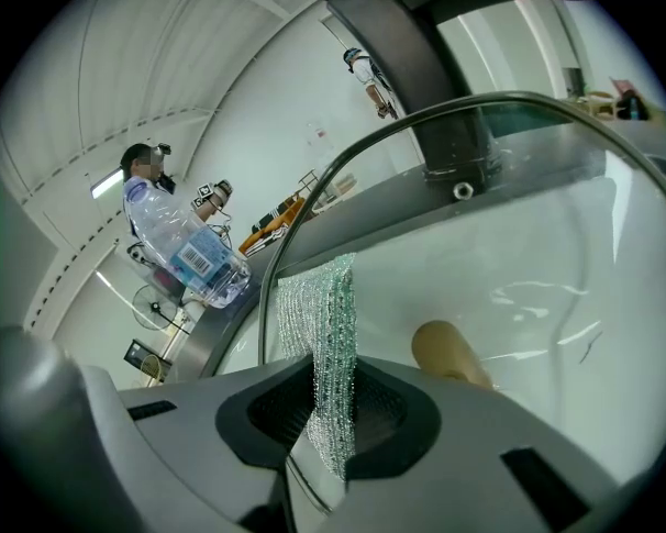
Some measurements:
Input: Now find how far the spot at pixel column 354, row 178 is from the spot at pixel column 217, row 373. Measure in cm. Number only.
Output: 184.0
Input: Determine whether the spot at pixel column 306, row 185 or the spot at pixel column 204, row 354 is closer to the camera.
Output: spot at pixel column 204, row 354
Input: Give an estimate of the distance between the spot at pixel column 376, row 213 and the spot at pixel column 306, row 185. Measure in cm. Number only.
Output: 276.0
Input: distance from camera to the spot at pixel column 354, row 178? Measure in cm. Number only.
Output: 161.7
